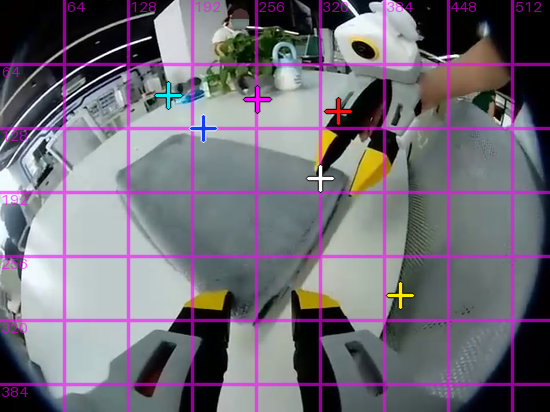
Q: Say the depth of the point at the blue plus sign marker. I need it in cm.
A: roughly 39.2 cm
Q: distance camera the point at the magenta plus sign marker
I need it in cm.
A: roughly 53.4 cm
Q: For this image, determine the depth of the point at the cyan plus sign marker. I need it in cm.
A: roughly 281.0 cm
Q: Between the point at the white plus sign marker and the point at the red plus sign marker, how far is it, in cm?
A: roughly 8.1 cm
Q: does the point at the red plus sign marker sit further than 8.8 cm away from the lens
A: yes
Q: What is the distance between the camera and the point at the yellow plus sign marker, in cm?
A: roughly 11.6 cm
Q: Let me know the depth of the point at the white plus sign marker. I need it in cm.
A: roughly 20.3 cm
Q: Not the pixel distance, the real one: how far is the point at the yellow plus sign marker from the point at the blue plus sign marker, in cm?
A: roughly 47.5 cm
